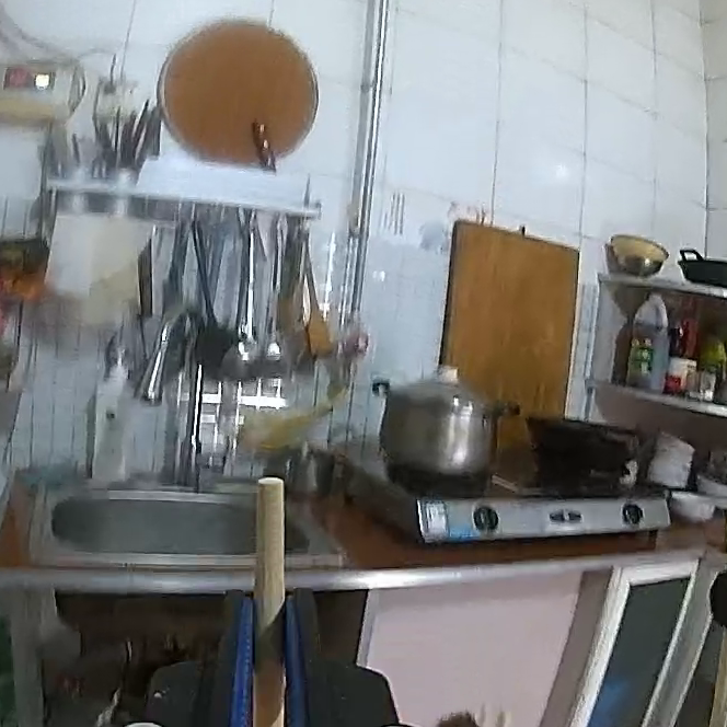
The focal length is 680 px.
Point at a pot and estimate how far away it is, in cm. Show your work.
Location: (440, 427)
Endpoints: (379, 432), (510, 414)
Apparent size = √((510 - 379)² + (432 - 414)²) = 132 px
Real size ≈ 26.8 cm
Depth = focal length · real size / apparent size = 680 · 26.8 / 132 = 138.1 cm
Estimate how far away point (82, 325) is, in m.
1.332
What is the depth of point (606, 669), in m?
1.331
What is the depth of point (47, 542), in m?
1.044
